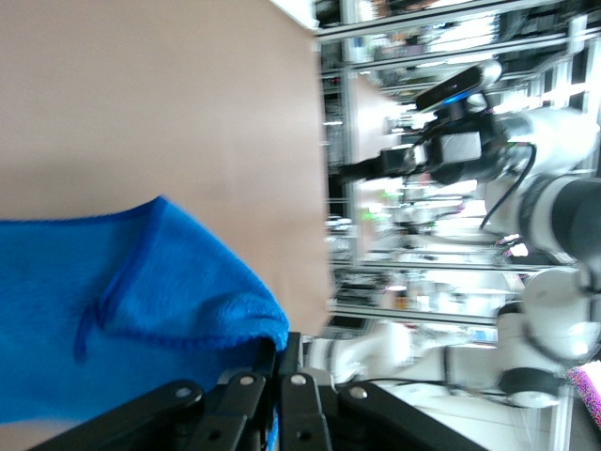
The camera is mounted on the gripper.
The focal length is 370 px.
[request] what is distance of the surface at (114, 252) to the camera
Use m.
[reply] 0.21 m.
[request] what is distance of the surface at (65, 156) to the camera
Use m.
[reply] 0.48 m.
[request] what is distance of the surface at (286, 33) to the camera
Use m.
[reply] 1.18 m.
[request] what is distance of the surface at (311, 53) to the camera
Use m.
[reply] 1.42 m.
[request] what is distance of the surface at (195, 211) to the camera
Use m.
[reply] 0.74 m.
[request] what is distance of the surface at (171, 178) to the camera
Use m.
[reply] 0.67 m.
